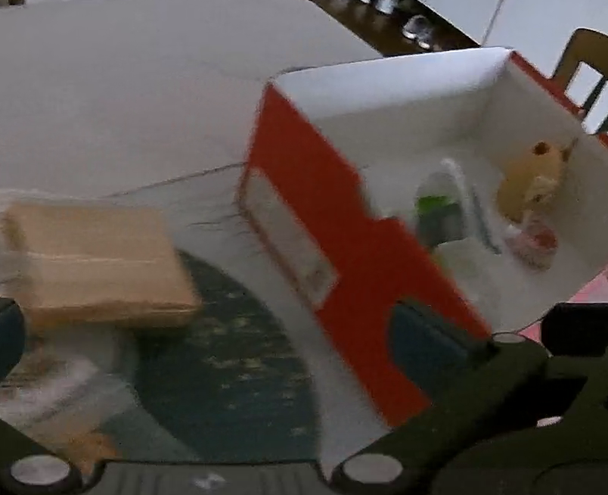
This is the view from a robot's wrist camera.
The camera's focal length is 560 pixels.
* **the surface at 75,418 distance from the surface at 479,240:** 26.5 cm
* **depth at the surface at 166,158:** 42.6 cm
* **the surface at 75,418 depth:** 25.8 cm
* **more distant: the surface at 376,14 or the surface at 465,253:** The surface at 376,14
* **distance camera to the surface at 243,146:** 46.0 cm
* **true distance the surface at 376,14 to the surface at 166,158:** 238.5 cm
